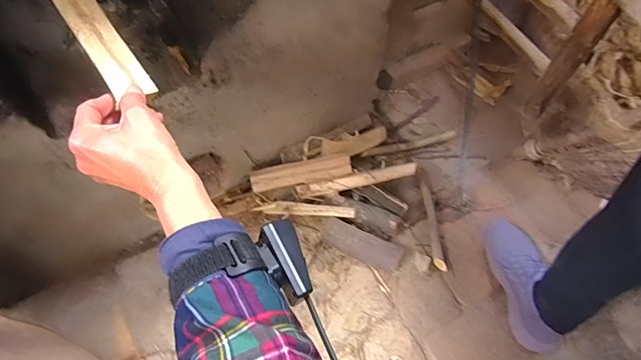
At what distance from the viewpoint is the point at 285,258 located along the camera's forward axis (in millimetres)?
327

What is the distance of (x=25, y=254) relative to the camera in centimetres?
65.2

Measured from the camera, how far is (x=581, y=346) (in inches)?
28.72

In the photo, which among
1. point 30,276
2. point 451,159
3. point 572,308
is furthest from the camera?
point 451,159

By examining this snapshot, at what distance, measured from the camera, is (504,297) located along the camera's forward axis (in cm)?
76.5

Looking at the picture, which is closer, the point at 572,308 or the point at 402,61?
the point at 572,308

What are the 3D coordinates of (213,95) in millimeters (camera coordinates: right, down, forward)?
(-159, -126, 585)

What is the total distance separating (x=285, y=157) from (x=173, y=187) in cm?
48.9

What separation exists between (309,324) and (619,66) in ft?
2.558

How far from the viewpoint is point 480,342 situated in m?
0.731

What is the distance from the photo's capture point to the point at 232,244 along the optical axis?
11.60 inches

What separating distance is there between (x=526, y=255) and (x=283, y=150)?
0.511 m

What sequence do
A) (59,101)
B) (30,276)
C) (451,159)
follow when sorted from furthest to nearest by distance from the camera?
(451,159), (30,276), (59,101)

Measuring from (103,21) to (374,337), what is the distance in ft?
2.096

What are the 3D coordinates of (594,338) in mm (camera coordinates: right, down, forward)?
(514, 297, 735)

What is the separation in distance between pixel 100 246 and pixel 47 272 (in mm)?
97

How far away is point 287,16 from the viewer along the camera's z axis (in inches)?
21.26

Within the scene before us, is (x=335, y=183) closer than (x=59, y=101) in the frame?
No

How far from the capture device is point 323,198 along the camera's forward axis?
2.564 feet

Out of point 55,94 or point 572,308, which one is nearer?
point 55,94

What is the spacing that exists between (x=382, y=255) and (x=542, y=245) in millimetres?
340

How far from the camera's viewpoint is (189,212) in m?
0.306

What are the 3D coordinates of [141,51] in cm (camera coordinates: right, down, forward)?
(-25.7, -18.6, 56.5)
